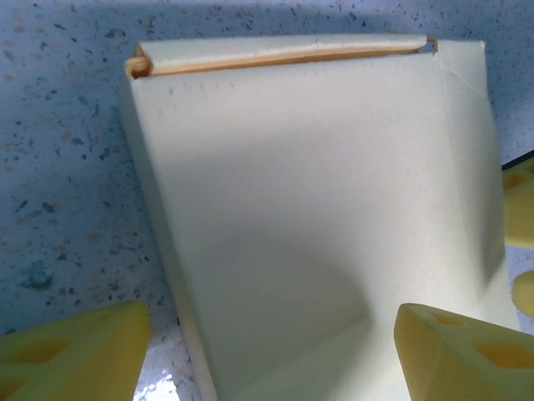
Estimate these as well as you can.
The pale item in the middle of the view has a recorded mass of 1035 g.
How far should the fingers shift up or down, in the wrist frame, to be in line with the box at (309, 209), in centimeters? Leave out the unit. Use signs: + is down.
-3.0
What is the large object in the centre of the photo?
It is a pale, off-white box.
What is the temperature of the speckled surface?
The temperature of the speckled surface cannot be determined from the photo.
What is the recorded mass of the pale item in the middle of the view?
1035 g
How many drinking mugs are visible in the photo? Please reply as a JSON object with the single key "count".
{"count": 0}
Give me the side offset to the box at (309, 209), measured from the fingertips. I need it in centimeters. Leave out the unit. Count right as positive.
1.0
